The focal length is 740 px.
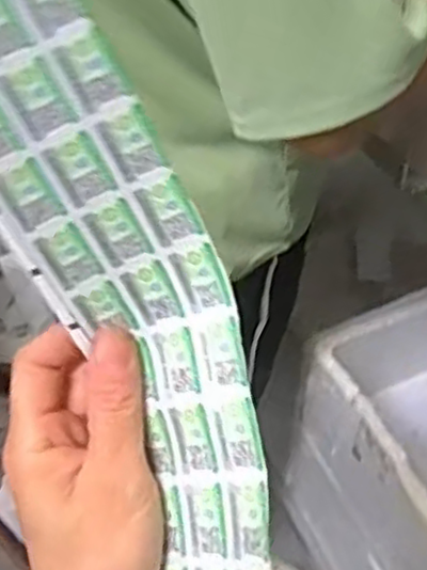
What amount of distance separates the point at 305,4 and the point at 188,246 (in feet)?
0.72

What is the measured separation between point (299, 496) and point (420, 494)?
476 millimetres

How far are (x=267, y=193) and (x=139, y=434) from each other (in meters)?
0.39

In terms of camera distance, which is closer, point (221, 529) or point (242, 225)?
point (221, 529)

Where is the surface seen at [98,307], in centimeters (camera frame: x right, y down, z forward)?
(-4.3, 0.8, 27.8)

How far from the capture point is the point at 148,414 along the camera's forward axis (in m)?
0.29

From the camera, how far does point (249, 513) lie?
0.26 meters

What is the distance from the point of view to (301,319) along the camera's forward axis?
1.29 meters

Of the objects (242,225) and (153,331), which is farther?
(242,225)

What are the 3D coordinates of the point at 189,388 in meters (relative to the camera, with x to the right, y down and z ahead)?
(-0.009, 0.037, 0.278)

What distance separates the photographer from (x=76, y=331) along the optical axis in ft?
0.93

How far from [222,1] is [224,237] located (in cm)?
24.8

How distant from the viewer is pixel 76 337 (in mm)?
284

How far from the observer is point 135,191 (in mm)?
253

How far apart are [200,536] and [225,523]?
0.046ft

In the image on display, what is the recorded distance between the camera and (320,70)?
17.55 inches

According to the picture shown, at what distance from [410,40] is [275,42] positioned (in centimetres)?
8.1

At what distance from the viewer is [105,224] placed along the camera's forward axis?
0.850ft

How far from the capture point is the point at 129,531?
0.27 m

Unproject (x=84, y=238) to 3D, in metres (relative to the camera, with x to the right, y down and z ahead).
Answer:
(-0.046, -0.017, 0.261)
